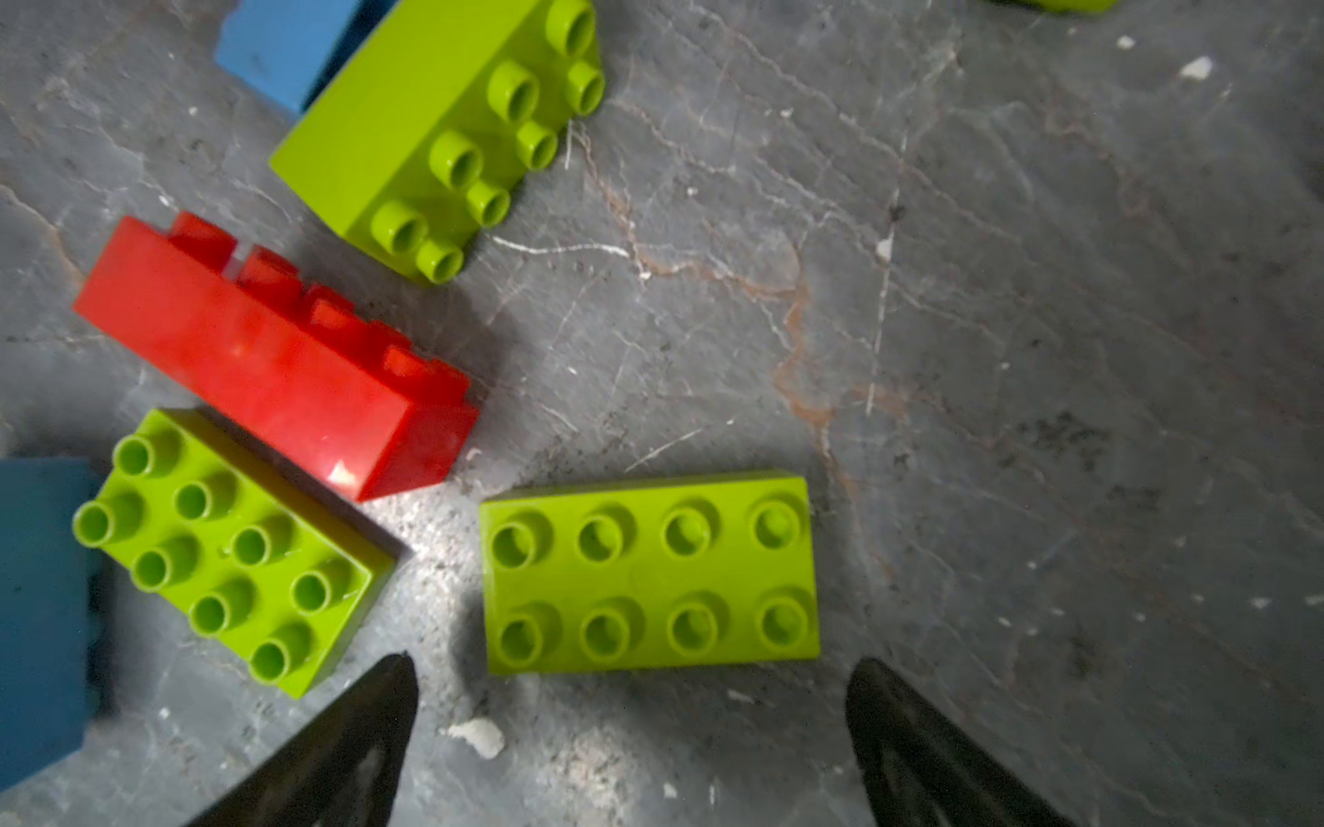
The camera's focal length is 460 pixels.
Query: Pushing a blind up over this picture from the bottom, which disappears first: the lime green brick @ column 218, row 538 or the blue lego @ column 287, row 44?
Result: the lime green brick
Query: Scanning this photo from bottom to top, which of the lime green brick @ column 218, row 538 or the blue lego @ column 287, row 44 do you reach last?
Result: the blue lego
